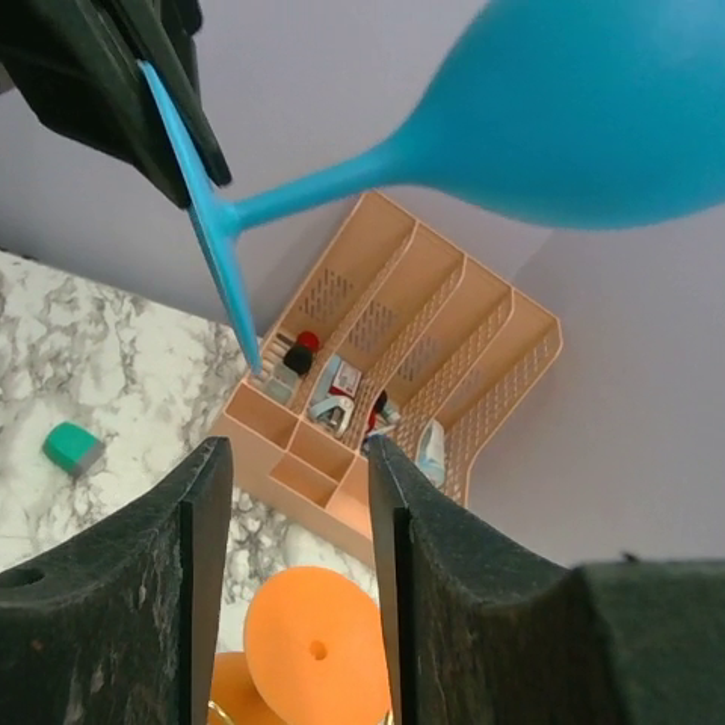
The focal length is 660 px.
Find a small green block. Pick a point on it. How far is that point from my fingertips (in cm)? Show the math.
Where the fingertips would meet: pixel (303, 449), depth: about 14.9 cm
Small green block: pixel (76, 446), depth: about 67.1 cm
Ahead = object depth - fingertip depth = 67.1 - 14.9 = 52.2 cm
Right of the fingertips: about -25.2 cm
Down from the fingertips: about 6.3 cm
Total distance = sqrt(ahead^2 + right^2 + down^2) = sqrt(52.2^2 + (-25.2)^2 + 6.3^2) = 58.3 cm
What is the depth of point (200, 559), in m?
0.107
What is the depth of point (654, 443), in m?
0.733
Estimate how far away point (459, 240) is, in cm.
96.8
